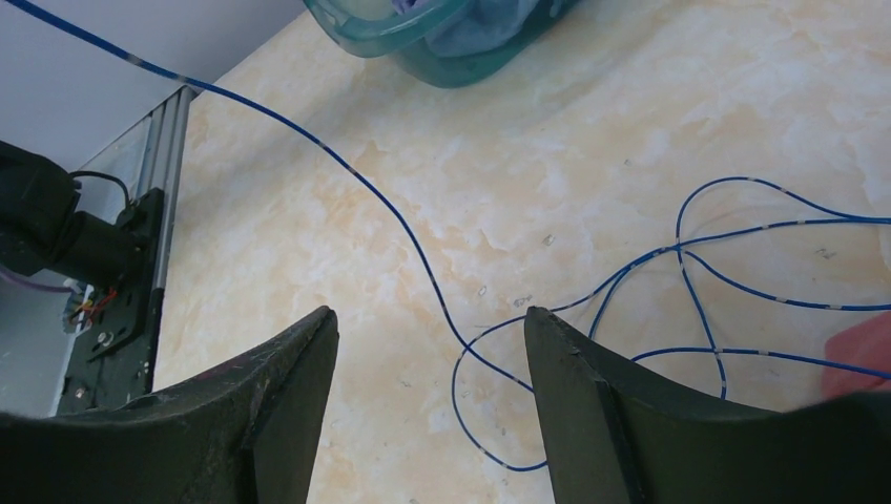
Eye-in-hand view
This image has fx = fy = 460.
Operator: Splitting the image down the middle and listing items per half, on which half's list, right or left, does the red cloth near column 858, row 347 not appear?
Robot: left
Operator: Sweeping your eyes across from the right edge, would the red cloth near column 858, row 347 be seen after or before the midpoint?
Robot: before
